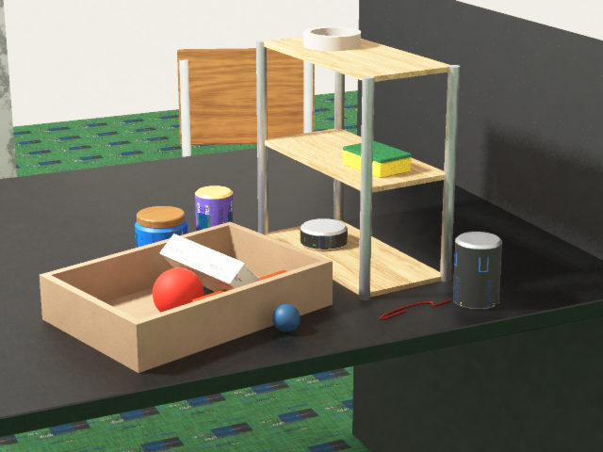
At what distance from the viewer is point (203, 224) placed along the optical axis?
2.205m

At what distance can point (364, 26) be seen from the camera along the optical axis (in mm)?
2941

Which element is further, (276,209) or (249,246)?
(276,209)

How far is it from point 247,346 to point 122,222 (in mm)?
627

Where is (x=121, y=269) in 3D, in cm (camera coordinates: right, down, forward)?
(-29.2, 7.1, 204.9)

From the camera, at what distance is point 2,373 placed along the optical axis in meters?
1.800

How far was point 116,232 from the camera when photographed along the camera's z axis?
2376mm

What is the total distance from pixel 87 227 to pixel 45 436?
108.8cm

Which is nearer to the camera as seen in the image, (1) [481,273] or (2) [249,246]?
(1) [481,273]

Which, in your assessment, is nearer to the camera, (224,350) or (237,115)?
(224,350)

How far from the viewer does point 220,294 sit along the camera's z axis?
6.182 feet

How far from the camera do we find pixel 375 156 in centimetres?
206.4

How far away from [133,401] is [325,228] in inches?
24.81

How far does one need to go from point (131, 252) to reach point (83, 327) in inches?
7.94

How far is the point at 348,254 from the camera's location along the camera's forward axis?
7.337 feet

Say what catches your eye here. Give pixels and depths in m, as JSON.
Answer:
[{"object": "ball", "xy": [285, 317], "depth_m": 1.913}, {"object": "can", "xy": [323, 234], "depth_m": 2.240}]

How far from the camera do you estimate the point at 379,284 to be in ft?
6.890

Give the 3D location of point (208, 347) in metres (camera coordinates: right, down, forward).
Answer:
(-0.138, 0.180, 1.881)
